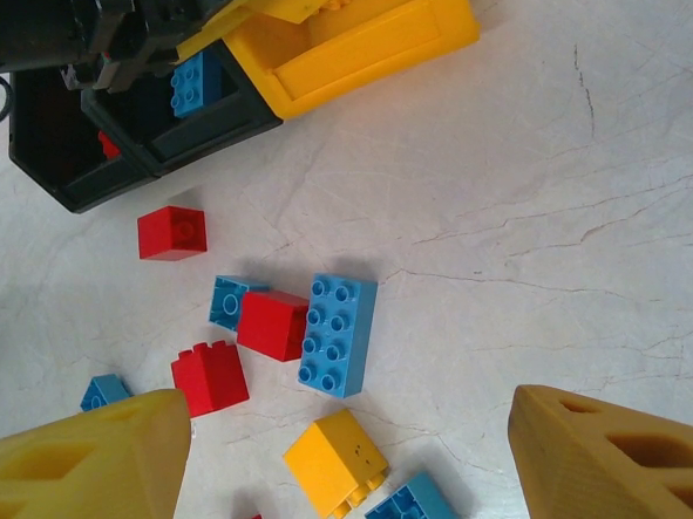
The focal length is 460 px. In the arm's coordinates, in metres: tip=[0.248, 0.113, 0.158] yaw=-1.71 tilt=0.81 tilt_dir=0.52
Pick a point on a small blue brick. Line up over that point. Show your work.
Small blue brick: pixel (418, 500)
Going straight down, the gripper lands at: (518, 352)
Error right in the picture: about -0.045 m
Error up in the picture: about -0.069 m
Picture right, in the arm's axes = (cos(yaw), sin(yaw)) = (cos(-1.71), sin(-1.71)) = (-0.139, -0.990)
Picture up, in the arm's axes = (-sin(yaw), cos(yaw)) = (0.990, -0.139)
Move = error right * picture right + error up * picture up = -0.045 * (-0.139, -0.990) + (-0.069) * (0.990, -0.139) = (-0.062, 0.054) m
Goal = tip + move = (0.248, 0.113) + (-0.062, 0.054) = (0.186, 0.167) m
Length of the move = sqrt((-0.062)^2 + 0.054^2) = 0.082 m
Lined up already (within 0.02 m)? 0.082 >= 0.02, so no
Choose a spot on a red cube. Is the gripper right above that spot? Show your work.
Red cube: pixel (170, 232)
Going straight down, the gripper lands at: (518, 352)
Error right in the picture: about -0.219 m
Error up in the picture: about 0.074 m
Picture right, in the arm's axes = (cos(yaw), sin(yaw)) = (cos(-1.71), sin(-1.71)) = (-0.139, -0.990)
Picture up, in the arm's axes = (-sin(yaw), cos(yaw)) = (0.990, -0.139)
Move = error right * picture right + error up * picture up = -0.219 * (-0.139, -0.990) + 0.074 * (0.990, -0.139) = (0.104, 0.207) m
Goal = tip + move = (0.248, 0.113) + (0.104, 0.207) = (0.352, 0.320) m
Length of the move = sqrt(0.104^2 + 0.207^2) = 0.232 m
Lined up (within 0.02 m)? 0.232 >= 0.02, so no
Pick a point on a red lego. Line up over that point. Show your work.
Red lego: pixel (209, 375)
Going straight down, the gripper lands at: (518, 352)
Error right in the picture: about -0.182 m
Error up in the picture: about -0.020 m
Picture right, in the arm's axes = (cos(yaw), sin(yaw)) = (cos(-1.71), sin(-1.71)) = (-0.139, -0.990)
Picture up, in the arm's axes = (-sin(yaw), cos(yaw)) = (0.990, -0.139)
Move = error right * picture right + error up * picture up = -0.182 * (-0.139, -0.990) + (-0.020) * (0.990, -0.139) = (0.005, 0.183) m
Goal = tip + move = (0.248, 0.113) + (0.005, 0.183) = (0.253, 0.296) m
Length of the move = sqrt(0.005^2 + 0.183^2) = 0.183 m
Lined up already (within 0.02 m)? 0.183 >= 0.02, so no
